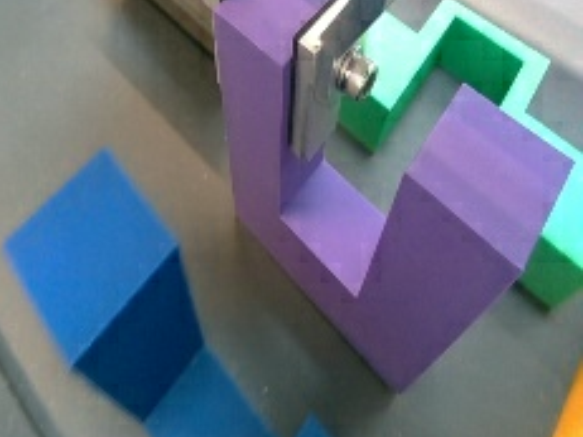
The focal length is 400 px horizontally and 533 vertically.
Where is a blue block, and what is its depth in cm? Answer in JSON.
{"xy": [97, 263], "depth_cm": 9.0}
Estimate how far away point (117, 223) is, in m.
0.095
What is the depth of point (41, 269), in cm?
9.0
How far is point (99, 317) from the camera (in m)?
0.085
